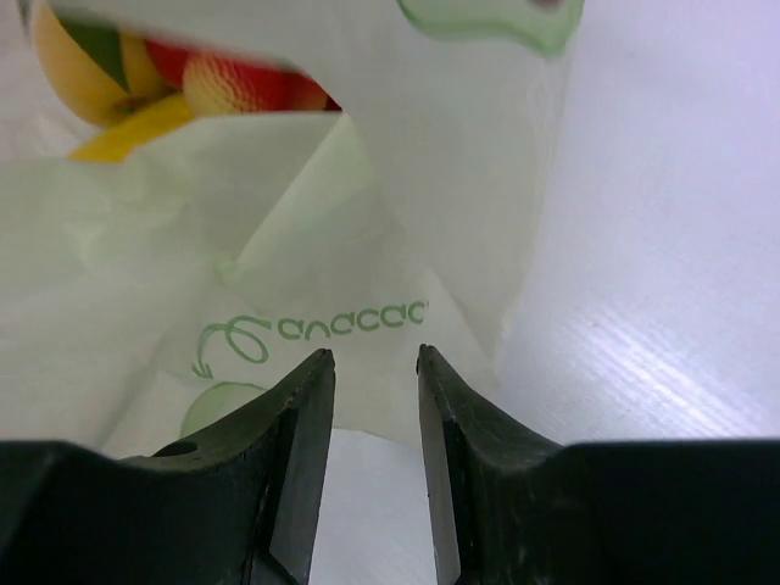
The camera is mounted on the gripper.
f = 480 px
The side of the gripper that the plastic bag at (183, 273) is on is the left.
The gripper's remaining advance to be level with the yellow fruit at (85, 88) is 5.4 inches.
The fingertips would draw even with the plastic bag at (183, 273) after a forward move of 2.9 inches.
Taken left-right from the claw, the yellow fruit at (85, 88) is located 5.4 inches left.
